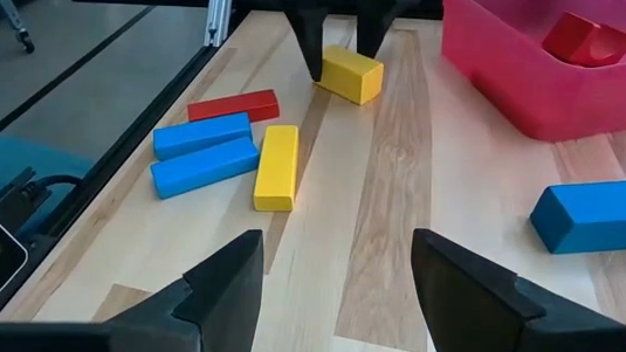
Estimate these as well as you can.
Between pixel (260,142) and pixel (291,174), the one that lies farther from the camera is pixel (260,142).
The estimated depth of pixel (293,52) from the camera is 416 mm.
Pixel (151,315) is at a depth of 60 mm.
